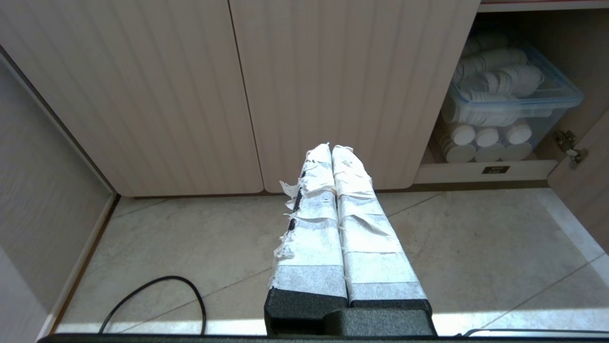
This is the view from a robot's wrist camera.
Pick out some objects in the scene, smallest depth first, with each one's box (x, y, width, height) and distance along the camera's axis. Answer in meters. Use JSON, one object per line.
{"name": "beige wooden cabinet", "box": [0, 0, 479, 196], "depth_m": 0.643}
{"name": "clear plastic storage box", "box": [441, 25, 142, 124], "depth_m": 0.816}
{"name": "white paper cup", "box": [501, 118, 31, 26], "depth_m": 0.818}
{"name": "white paper cup", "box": [444, 123, 31, 22], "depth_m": 0.824}
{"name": "white paper cup", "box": [475, 127, 24, 20], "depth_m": 0.834}
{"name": "white paper cup", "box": [499, 64, 45, 34], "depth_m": 0.848}
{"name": "white paper cup", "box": [501, 142, 31, 19], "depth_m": 0.874}
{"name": "white paper cup", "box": [474, 143, 31, 19], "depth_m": 0.876}
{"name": "white paper cup", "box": [444, 143, 32, 20], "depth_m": 0.881}
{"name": "white paper cup", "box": [473, 32, 35, 19], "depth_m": 0.950}

